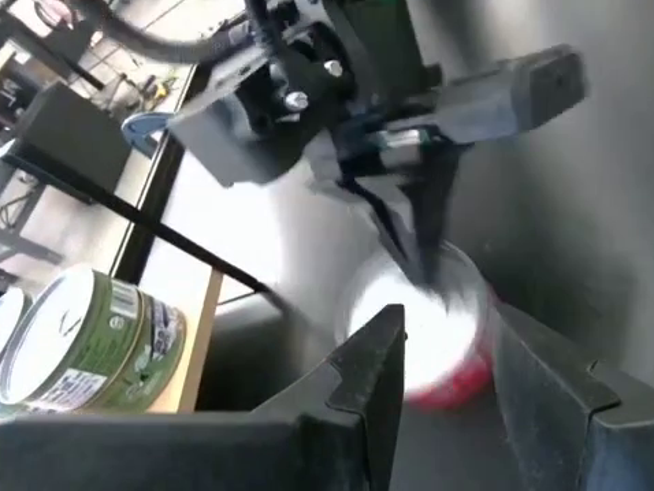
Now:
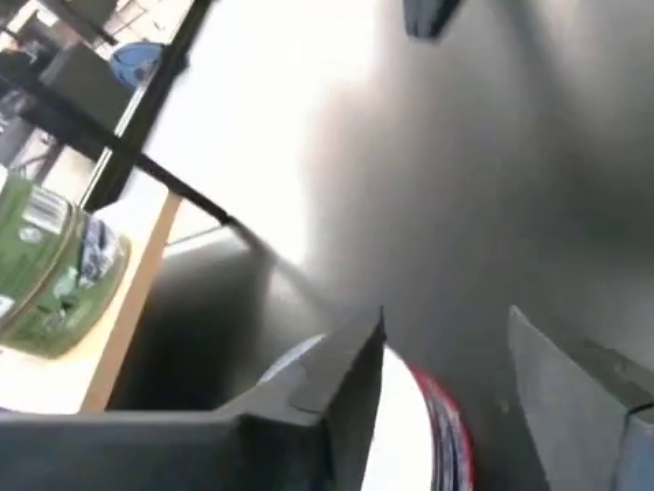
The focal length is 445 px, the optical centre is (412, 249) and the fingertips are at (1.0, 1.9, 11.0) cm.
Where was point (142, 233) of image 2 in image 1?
[193, 308]
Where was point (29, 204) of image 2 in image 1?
[112, 297]
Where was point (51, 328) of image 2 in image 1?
[132, 396]
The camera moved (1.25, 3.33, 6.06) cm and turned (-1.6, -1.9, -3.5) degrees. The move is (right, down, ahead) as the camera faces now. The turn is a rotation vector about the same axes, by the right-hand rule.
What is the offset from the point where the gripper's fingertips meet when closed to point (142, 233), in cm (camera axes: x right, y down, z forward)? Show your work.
Same point in image 1: (193, 308)
Lens distortion: small
Corrected for the turn = (193, 308) rotated by (1.6, 1.9, 3.5) degrees = (209, 282)
Shift in x = 209 − 142 = 67 px
Pixels from centre = 209 − 412 = -203 px
Depth = (focal length × move right − pixels from centre × move ahead) ÷ shift = (445 × 1.25 − (-203) × 6.06) ÷ 67 = (556.25 − (-1230.18)) ÷ 67 = 1786.43 ÷ 67 = 26.7 cm
Right of the camera = (x − centre x) × depth ÷ focal length = (142 − 412) × 26.7 ÷ 445 = -16.2 cm
Down from the camera = (y − centre y) × depth ÷ focal length = (233 − 249) × 26.7 ÷ 445 = -1.0 cm
Offset = (right, down, depth) − fingertips = (-16.2, -1.0, 26.7) − (1.0, 1.9, 11.0) = (-17.2, -2.9, 15.7) cm
Would the fingertips close on that exact spot? no
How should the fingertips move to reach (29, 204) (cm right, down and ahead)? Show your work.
Same point in image 1: (112, 297)
Lens distortion: small
Corrected for the turn = (112, 297) rotated by (1.6, 1.9, 3.5) degrees = (132, 266)
Shift in x = 132 − 29 = 103 px
Pixels from centre = 132 − 412 = -280 px
Depth = (focal length × move right − pixels from centre × move ahead) ÷ shift = (445 × 1.25 − (-280) × 6.06) ÷ 103 = (556.25 − (-1696.8)) ÷ 103 = 2253.05 ÷ 103 = 21.9 cm
Right of the camera ≈ -19.1 cm
Down from the camera ≈ -2.2 cm
Offset = (right, down, depth) − fingertips = (-19.1, -2.2, 21.9) − (1.0, 1.9, 11.0) = (-20.1, -4.1, 10.9) cm
Would the fingertips close on that exact spot? no
